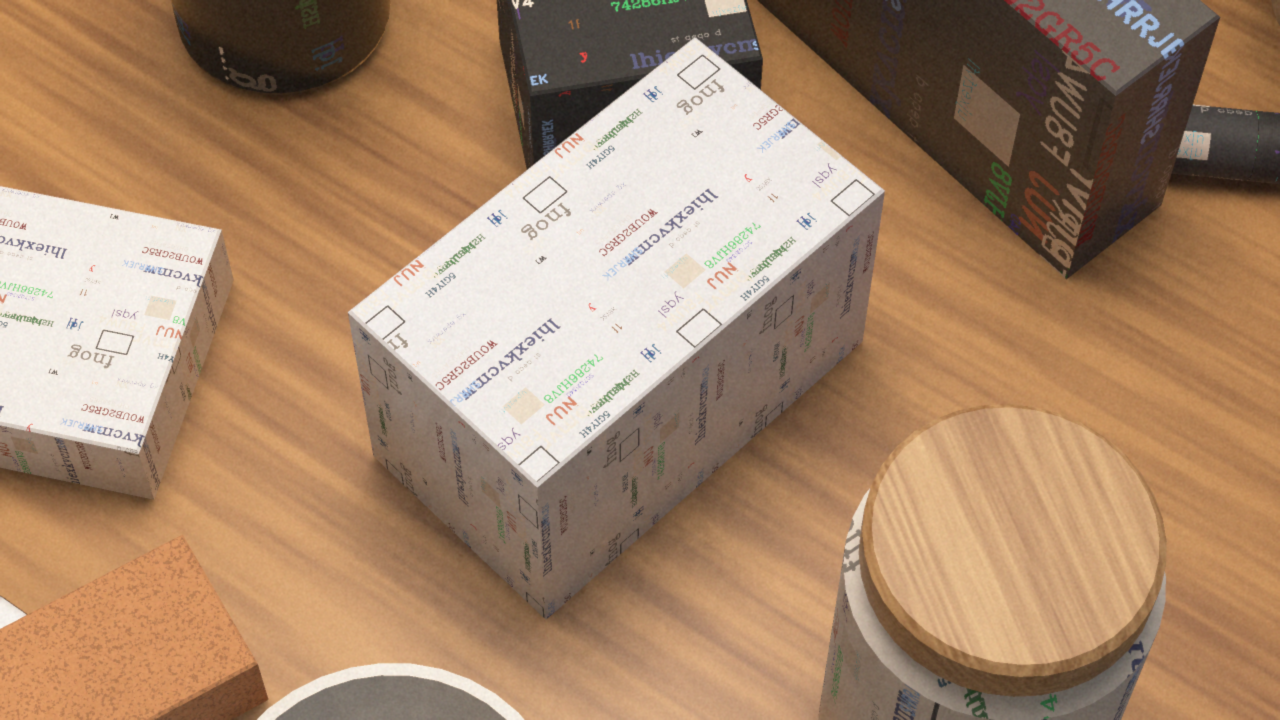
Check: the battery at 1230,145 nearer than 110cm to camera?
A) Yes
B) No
A)
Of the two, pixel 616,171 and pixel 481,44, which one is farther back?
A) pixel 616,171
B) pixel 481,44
B)
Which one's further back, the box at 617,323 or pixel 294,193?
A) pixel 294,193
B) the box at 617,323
A)
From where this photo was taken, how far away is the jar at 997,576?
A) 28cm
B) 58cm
B)
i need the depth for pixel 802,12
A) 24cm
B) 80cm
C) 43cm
B)
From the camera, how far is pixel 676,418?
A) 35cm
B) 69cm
B)
